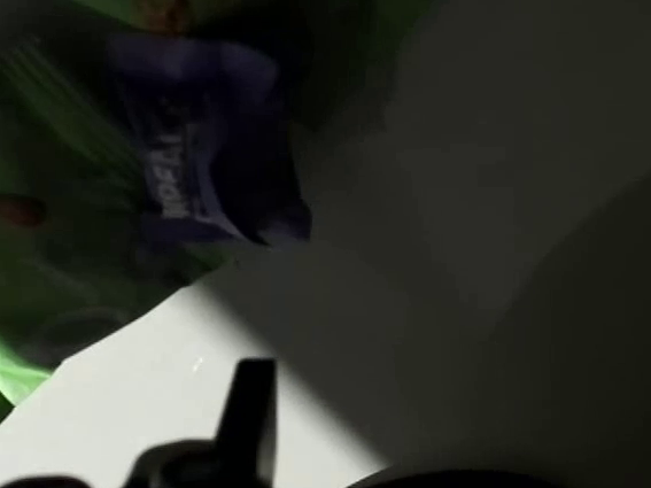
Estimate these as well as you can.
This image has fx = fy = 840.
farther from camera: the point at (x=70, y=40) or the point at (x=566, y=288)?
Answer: point at (x=566, y=288)
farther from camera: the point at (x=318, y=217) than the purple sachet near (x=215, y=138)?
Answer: yes
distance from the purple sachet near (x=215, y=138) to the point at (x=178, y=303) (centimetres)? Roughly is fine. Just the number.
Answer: 8
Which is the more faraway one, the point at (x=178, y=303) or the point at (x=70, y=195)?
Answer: point at (x=178, y=303)
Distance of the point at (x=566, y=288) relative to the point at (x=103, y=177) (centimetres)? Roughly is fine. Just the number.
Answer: 17
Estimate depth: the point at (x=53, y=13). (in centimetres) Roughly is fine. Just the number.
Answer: 21
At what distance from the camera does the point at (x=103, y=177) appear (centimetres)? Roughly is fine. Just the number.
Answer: 22
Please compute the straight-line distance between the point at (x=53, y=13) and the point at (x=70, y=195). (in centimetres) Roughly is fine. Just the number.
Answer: 4
